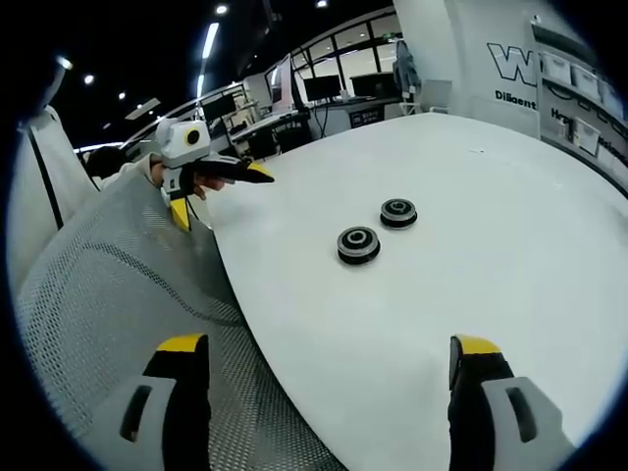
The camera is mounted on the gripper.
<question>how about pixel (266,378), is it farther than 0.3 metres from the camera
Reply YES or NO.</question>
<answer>NO</answer>
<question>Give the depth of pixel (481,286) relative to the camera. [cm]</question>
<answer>approx. 14.8 centimetres</answer>
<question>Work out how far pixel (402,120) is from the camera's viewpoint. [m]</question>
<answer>approx. 0.736 metres</answer>
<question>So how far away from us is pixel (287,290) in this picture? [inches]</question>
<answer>approx. 7.9 inches</answer>
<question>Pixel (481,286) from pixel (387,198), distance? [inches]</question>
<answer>approx. 7.1 inches</answer>
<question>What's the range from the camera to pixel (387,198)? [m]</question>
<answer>approx. 0.286 metres</answer>
